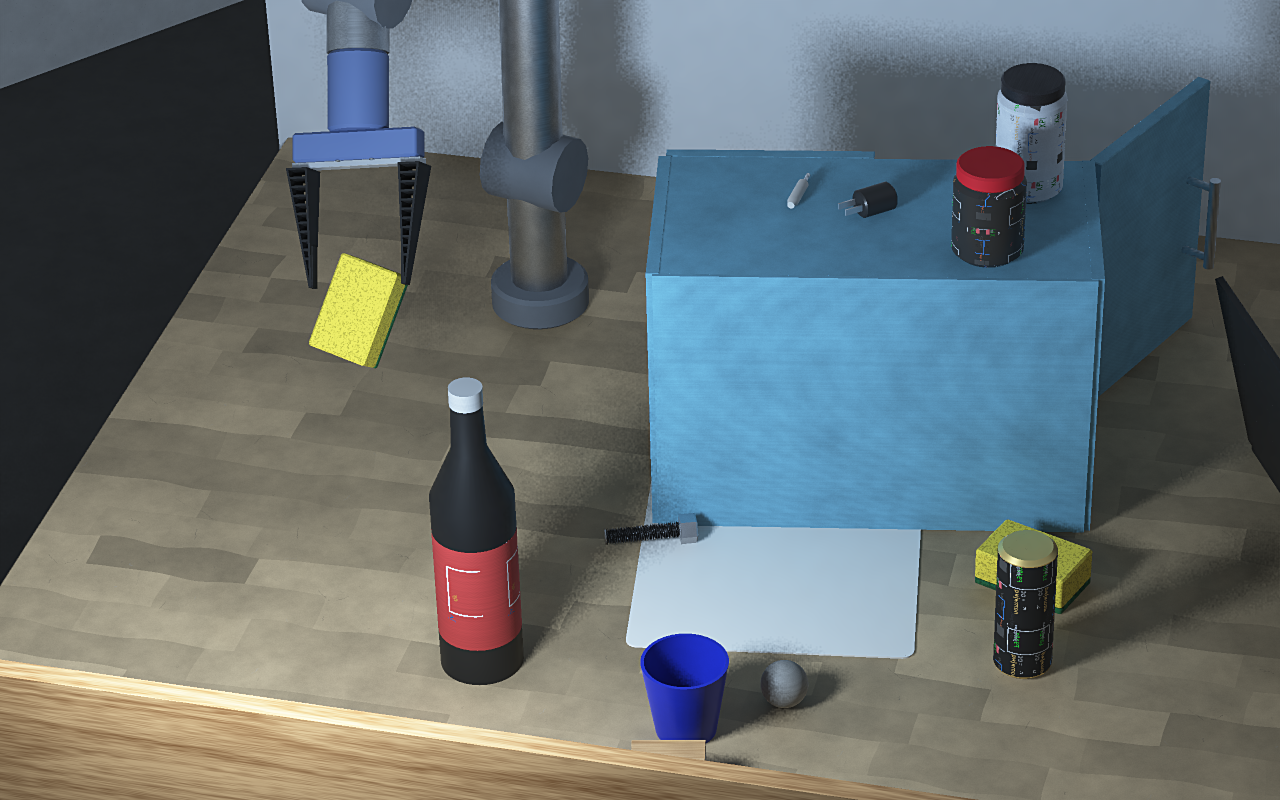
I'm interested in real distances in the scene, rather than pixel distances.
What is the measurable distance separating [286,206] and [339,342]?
0.592 meters

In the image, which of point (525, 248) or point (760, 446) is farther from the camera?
point (525, 248)

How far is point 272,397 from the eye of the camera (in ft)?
11.738

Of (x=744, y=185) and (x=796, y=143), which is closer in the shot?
(x=744, y=185)

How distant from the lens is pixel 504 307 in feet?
12.028

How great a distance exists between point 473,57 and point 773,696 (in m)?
1.031

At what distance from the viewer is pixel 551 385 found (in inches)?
141.07

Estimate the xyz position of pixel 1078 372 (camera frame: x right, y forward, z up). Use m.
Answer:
(0.404, 3.252, 0.025)

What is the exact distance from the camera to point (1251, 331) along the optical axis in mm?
3266

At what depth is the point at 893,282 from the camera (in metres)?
3.208

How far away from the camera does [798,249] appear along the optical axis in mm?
3251

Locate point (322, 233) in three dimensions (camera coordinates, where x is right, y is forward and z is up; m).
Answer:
(-0.345, 3.834, 0.181)

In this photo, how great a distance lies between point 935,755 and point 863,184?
0.573m

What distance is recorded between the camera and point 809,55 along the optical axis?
12.400ft

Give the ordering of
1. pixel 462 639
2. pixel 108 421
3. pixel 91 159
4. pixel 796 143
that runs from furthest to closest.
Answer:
pixel 91 159
pixel 796 143
pixel 108 421
pixel 462 639

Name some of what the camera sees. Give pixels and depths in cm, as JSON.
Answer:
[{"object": "bolt", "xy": [657, 531], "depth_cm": 334.6}, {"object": "cup", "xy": [685, 685], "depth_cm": 314.3}]

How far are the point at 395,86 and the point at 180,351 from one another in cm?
45.7

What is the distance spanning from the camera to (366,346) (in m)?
3.313
